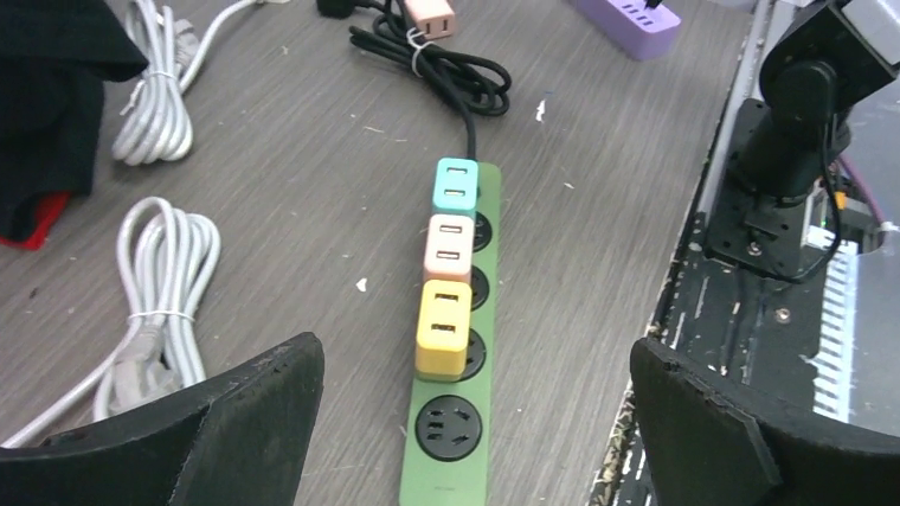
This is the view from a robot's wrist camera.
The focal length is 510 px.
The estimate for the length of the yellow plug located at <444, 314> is 53 mm.
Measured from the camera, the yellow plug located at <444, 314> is 260 mm away.
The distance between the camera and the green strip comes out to 273 mm.
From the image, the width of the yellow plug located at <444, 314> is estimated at 26 mm.
